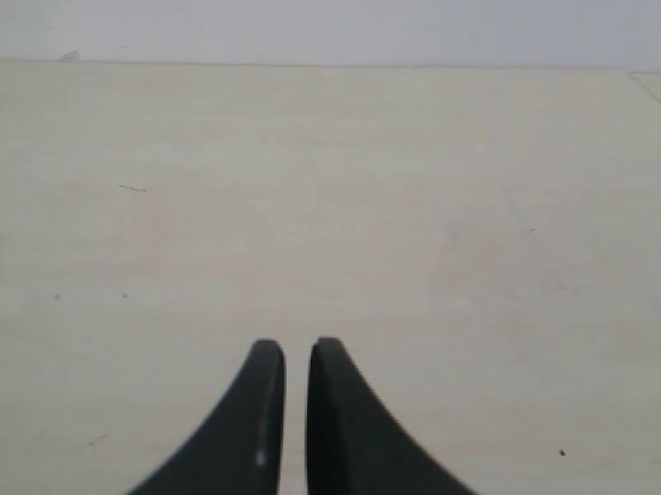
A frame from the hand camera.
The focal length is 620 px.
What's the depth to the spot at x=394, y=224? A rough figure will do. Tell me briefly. The spot at x=394, y=224 sits 44 cm from the camera.
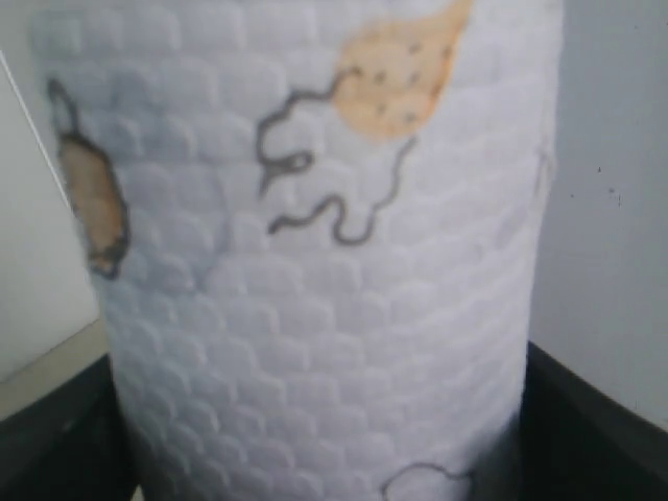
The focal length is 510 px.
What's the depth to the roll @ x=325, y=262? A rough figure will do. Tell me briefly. The roll @ x=325, y=262 sits 6 cm from the camera.
